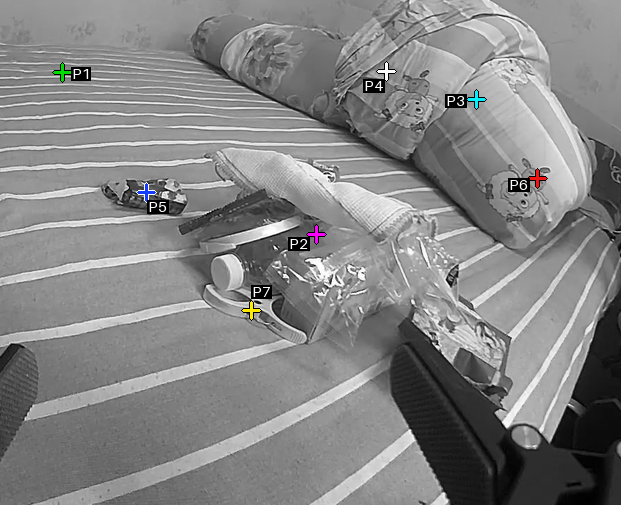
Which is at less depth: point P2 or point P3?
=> Point P2
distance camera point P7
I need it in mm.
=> 377 mm
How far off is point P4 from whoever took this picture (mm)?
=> 824 mm
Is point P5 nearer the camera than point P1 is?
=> Yes
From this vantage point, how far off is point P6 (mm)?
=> 708 mm
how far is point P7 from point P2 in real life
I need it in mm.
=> 89 mm
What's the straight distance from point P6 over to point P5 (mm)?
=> 661 mm
